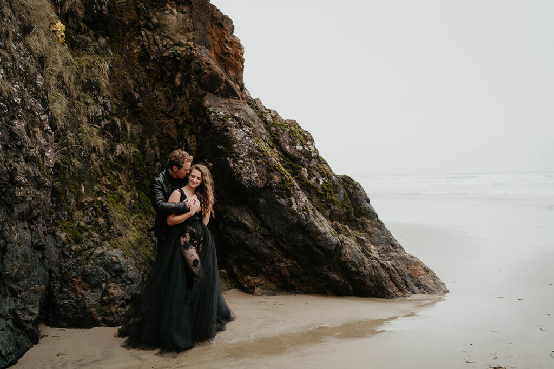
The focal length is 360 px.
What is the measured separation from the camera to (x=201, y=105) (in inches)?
241

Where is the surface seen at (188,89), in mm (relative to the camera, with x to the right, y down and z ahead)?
(-1587, -1698, 6367)

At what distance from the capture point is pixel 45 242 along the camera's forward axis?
4.39 m

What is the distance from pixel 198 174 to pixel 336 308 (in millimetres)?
2889

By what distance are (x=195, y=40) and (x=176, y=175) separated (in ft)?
9.76

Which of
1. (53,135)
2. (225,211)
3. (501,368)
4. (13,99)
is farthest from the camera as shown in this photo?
(225,211)

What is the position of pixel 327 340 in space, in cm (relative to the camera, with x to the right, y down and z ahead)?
(60, 186, 425)

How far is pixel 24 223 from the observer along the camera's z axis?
159 inches

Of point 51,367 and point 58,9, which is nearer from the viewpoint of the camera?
point 51,367

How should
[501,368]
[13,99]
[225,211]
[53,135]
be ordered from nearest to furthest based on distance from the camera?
[501,368] < [13,99] < [53,135] < [225,211]

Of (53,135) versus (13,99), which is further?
(53,135)

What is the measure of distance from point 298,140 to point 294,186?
1402 mm

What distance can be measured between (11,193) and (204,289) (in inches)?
93.5

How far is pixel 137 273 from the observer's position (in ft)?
16.3

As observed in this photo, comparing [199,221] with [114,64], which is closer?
[199,221]

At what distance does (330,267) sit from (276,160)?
79.7 inches

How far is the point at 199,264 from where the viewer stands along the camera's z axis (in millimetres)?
4578

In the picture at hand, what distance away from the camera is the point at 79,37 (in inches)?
256

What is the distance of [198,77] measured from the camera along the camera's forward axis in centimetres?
625

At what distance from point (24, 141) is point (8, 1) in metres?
2.26

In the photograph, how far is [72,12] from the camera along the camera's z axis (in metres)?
6.39

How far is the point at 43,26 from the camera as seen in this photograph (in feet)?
18.8

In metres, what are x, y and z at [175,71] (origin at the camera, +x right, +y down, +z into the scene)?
(-1.88, -2.09, 6.57)
